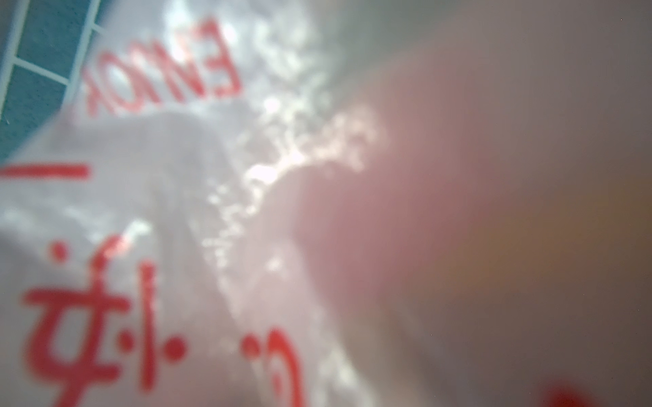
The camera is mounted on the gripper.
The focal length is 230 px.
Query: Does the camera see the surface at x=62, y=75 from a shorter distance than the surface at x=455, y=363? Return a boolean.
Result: False
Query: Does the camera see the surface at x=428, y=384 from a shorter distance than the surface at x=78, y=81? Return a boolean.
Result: True
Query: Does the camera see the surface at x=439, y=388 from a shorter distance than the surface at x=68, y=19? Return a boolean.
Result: True
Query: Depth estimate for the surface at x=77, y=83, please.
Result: 25.1 centimeters.
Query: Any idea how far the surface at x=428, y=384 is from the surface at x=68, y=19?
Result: 41.9 centimeters.
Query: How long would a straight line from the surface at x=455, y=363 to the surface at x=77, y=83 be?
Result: 40.4 centimeters.
